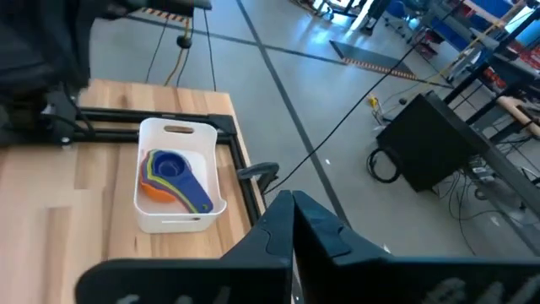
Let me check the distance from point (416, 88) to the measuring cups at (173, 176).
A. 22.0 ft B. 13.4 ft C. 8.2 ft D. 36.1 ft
B
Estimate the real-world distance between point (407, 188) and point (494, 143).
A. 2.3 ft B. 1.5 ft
A
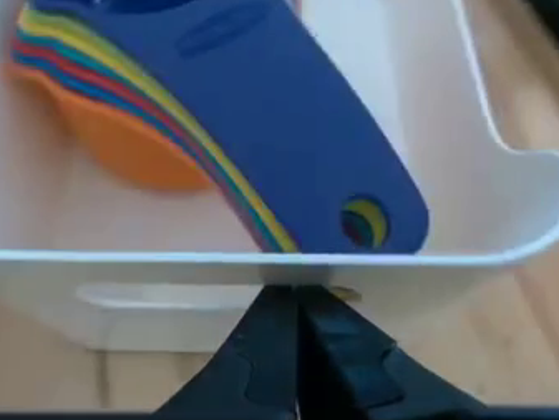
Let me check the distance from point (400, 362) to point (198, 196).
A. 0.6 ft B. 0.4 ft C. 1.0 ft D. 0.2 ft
B
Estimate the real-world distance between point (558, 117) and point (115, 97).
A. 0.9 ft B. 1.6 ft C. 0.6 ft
C
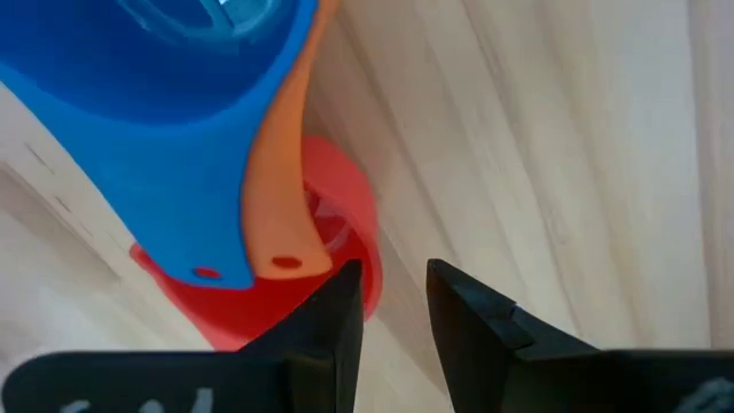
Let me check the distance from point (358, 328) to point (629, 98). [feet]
0.4 ft
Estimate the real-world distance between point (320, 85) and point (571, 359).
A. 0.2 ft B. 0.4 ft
B
